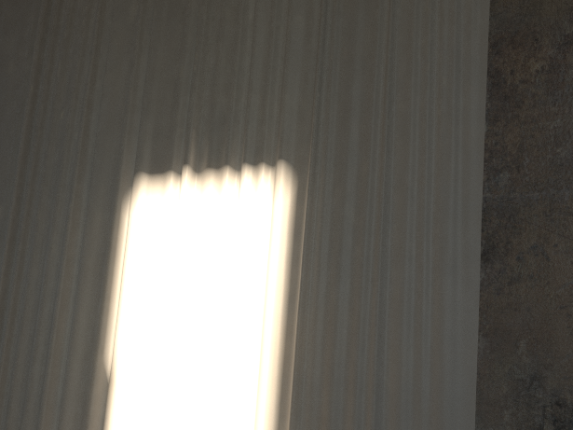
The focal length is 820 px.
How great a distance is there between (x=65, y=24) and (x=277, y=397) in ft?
16.8

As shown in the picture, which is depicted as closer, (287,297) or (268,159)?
(287,297)

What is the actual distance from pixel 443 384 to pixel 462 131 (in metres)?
2.30

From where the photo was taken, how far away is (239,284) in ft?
25.6

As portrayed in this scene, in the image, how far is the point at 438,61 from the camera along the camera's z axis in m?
7.88

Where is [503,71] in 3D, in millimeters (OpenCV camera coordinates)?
(1970, -1276, 7755)

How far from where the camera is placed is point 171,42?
30.1 ft

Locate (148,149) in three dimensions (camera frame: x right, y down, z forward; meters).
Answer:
(-1.43, -0.66, 8.77)

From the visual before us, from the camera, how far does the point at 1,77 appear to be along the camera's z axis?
9959 millimetres

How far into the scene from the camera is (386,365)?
701 centimetres

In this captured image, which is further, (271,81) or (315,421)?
(271,81)

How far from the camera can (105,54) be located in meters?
9.55

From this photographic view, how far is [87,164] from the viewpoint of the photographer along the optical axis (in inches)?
358

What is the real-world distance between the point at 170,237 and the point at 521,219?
342 centimetres

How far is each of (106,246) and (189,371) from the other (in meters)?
1.71

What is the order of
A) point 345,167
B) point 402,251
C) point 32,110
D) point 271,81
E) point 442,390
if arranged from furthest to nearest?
point 32,110, point 271,81, point 345,167, point 402,251, point 442,390

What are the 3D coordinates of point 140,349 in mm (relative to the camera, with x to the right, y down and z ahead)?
(-1447, 1315, 7999)

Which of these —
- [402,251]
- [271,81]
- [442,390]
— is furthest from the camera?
[271,81]

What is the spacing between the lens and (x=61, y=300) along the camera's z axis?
8516 mm

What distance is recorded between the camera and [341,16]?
333 inches

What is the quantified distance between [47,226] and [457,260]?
4.48 m

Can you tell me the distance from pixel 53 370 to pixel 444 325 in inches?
159
